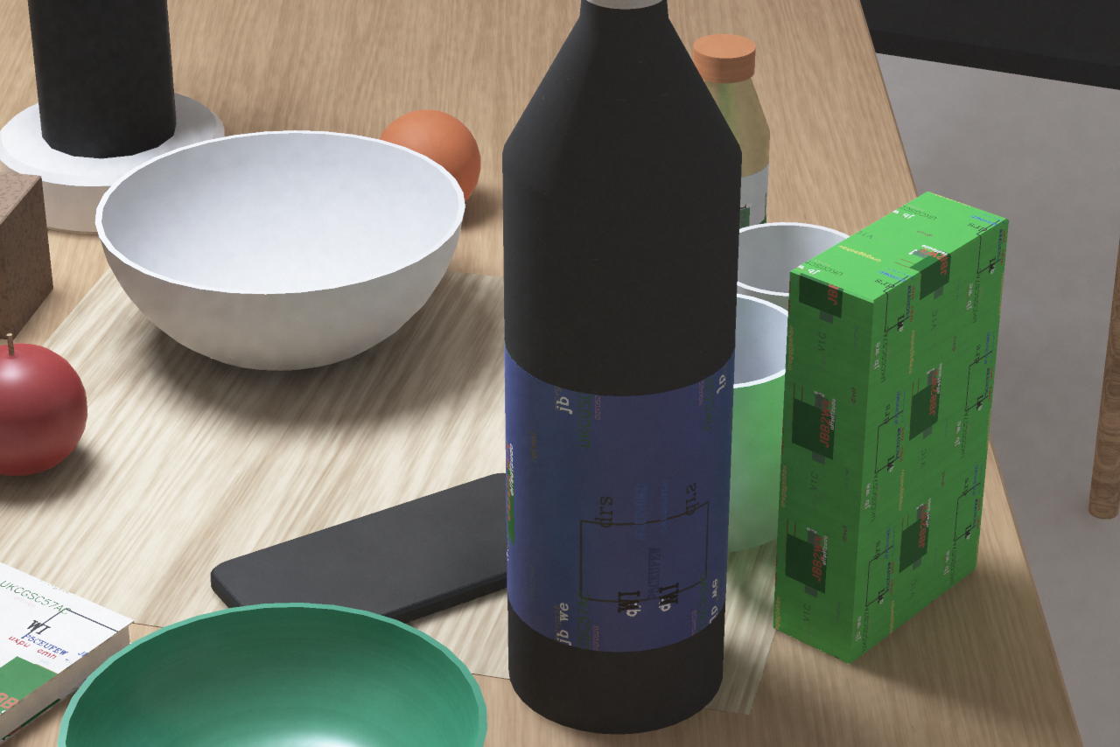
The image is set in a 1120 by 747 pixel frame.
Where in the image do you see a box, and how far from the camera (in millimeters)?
(886, 422), 1054 millimeters

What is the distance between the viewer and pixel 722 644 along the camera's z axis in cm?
107.8

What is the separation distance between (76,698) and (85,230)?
1.564 ft

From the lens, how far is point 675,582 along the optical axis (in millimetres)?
1030

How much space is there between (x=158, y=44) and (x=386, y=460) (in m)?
0.320

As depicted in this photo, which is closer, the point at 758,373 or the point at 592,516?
the point at 592,516

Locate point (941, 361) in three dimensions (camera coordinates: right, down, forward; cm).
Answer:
(15.3, -0.5, 107.2)

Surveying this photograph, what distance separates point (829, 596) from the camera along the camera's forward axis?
3.581 ft

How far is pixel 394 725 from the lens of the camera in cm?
104.2

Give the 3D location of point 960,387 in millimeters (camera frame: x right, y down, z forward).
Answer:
(163, 6, 1092)

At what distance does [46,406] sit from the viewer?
1197mm

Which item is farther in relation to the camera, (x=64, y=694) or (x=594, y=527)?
(x=64, y=694)

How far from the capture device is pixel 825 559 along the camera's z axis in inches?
42.70

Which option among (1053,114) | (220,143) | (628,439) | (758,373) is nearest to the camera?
(628,439)

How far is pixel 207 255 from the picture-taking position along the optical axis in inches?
54.11

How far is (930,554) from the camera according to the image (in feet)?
3.678

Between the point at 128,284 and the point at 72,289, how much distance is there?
0.124m

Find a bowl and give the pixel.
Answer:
(282, 241)

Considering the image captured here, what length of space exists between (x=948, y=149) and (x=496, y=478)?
2.076 meters
